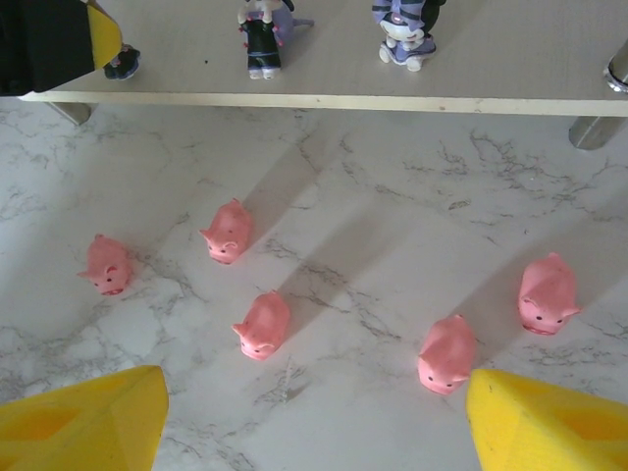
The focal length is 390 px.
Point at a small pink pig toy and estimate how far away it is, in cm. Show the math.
Position in the image: (447, 352)
Opposite edges: (435, 392), (460, 316)
Size in pixels = √((460 − 435)² + (392 − 316)²) = 80 px
Actual size ≈ 5.0 cm
Depth = focal length × actual size ÷ size in pixels = 390 × 5.0 ÷ 80 = 24.4 cm
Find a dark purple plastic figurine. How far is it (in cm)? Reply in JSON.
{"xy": [267, 22], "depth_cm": 24.8}
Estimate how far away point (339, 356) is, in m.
0.271
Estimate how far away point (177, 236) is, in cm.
32.9
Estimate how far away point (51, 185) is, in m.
0.379
